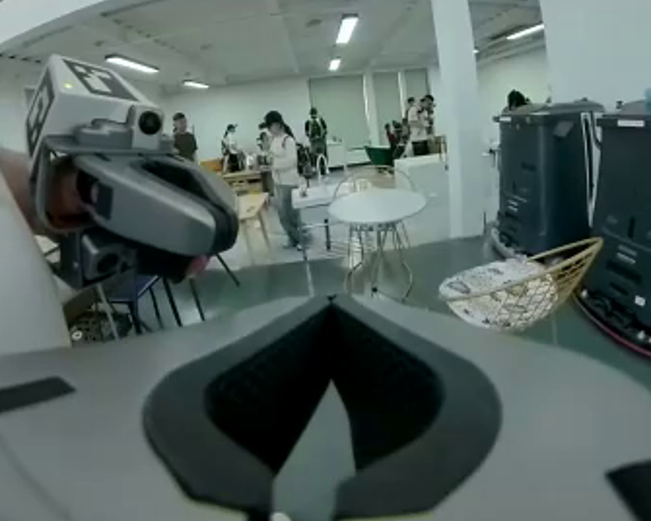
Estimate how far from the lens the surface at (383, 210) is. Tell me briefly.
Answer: Estimated at 1.36 m.
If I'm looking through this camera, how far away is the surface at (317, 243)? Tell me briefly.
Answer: 2.81 m, roughly.
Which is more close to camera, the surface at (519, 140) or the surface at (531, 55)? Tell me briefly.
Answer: The surface at (519, 140), I think.
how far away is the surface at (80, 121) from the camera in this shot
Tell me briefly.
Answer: I'd say 0.14 m.
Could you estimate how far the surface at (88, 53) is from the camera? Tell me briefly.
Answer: The depth is 2.77 m.
